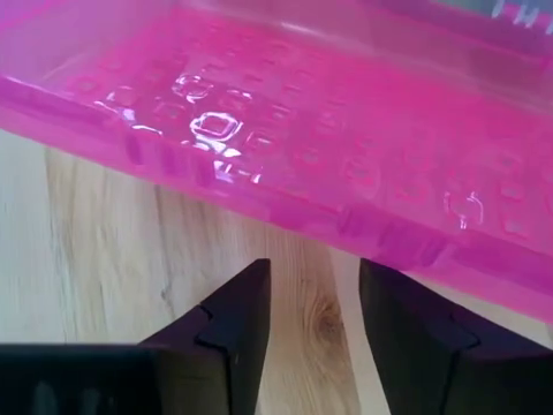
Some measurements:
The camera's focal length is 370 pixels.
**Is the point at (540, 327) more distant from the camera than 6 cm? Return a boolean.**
true

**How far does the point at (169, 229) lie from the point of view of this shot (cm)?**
18.2 cm

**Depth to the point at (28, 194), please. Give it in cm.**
19.0 cm

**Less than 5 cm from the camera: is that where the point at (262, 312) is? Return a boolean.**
false

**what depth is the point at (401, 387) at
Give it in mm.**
77 mm

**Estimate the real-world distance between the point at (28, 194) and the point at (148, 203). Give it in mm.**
63 mm

